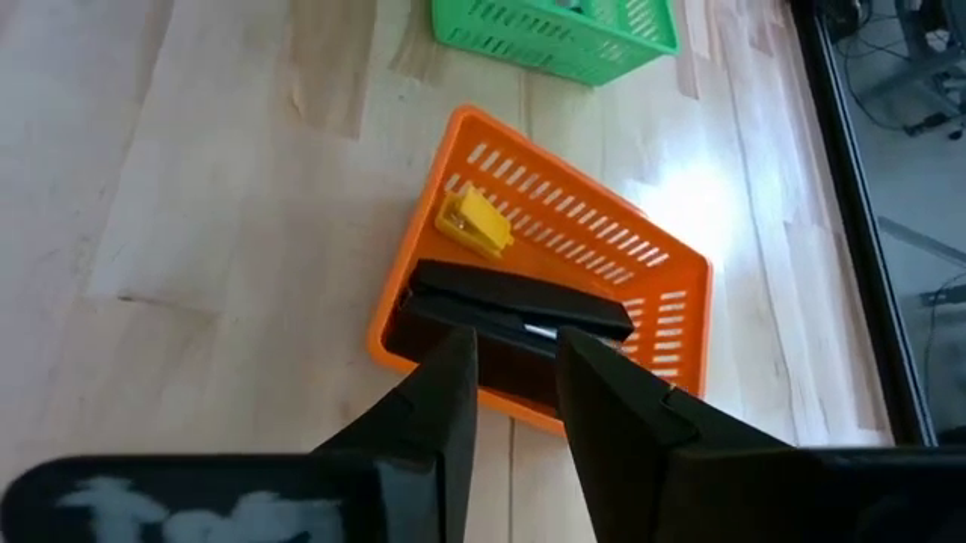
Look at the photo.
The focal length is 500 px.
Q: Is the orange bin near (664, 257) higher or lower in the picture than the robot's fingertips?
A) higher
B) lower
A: A
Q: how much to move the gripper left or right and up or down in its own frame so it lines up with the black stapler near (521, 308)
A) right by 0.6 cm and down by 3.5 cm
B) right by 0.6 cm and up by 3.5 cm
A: A
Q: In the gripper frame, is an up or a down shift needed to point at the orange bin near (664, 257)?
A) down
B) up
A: A
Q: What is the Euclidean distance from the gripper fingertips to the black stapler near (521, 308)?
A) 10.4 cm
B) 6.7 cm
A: A
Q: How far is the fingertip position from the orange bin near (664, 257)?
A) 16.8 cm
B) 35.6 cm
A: A
